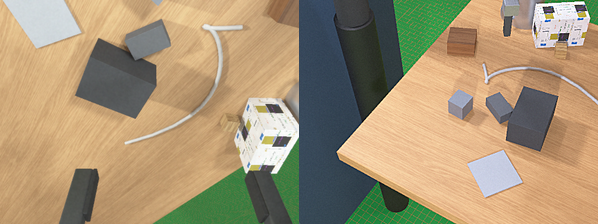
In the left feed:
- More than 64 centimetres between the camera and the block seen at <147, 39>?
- no
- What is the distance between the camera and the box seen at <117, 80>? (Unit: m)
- 0.30 metres from the camera.
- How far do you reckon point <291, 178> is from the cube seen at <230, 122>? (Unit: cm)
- Close to 199 centimetres.
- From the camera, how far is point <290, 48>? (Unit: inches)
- I'd estimate 13 inches.
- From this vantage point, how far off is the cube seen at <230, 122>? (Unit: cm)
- Around 39 centimetres.
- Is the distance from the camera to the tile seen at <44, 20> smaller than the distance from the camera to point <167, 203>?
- yes
